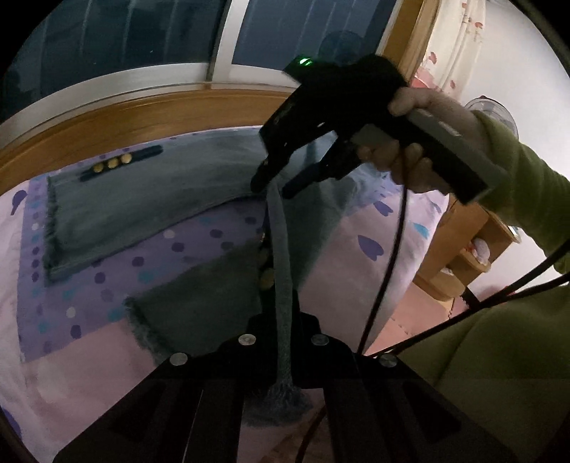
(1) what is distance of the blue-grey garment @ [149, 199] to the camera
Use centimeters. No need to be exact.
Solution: Roughly 20 centimeters.
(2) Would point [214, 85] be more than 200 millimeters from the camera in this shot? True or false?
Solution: true
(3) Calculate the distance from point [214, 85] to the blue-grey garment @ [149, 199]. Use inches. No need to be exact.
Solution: I get 12 inches.
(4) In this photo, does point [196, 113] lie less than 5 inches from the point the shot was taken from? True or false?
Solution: false
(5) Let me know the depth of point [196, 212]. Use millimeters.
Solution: About 210 millimeters.
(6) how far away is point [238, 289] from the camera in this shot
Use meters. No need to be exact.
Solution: Somewhere near 0.17 meters.
